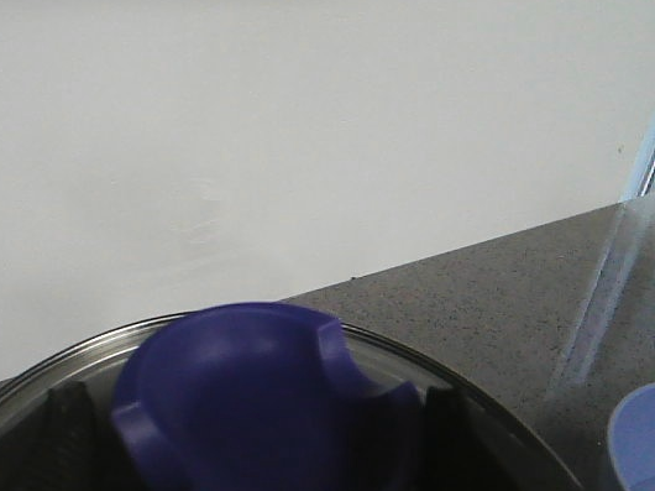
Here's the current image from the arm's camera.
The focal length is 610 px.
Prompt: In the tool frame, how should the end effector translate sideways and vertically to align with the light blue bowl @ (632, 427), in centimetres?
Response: Right: 19.1 centimetres / down: 11.9 centimetres.

